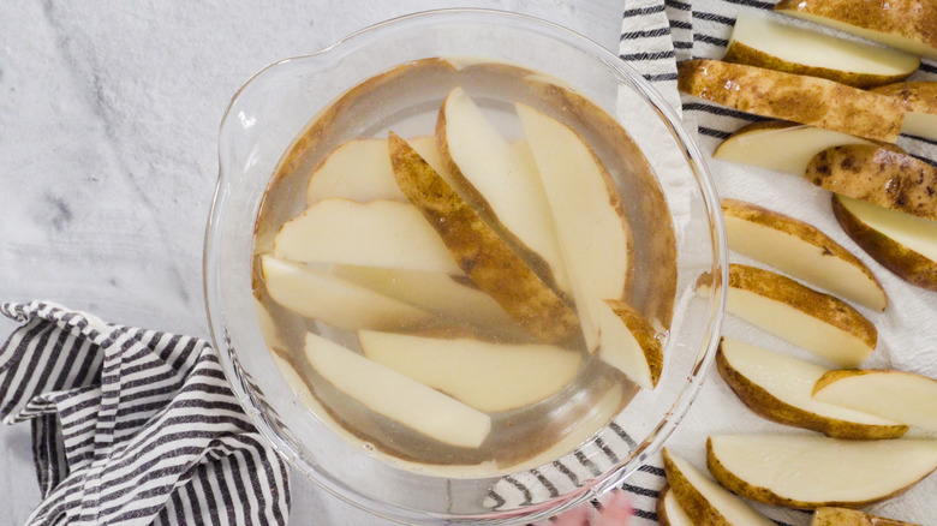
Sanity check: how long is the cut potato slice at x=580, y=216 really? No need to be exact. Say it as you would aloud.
four inches

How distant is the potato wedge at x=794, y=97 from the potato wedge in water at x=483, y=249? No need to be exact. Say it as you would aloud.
seven inches

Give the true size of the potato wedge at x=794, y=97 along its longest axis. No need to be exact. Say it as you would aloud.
four inches

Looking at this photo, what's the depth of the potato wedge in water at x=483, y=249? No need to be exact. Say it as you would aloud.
twenty-one inches

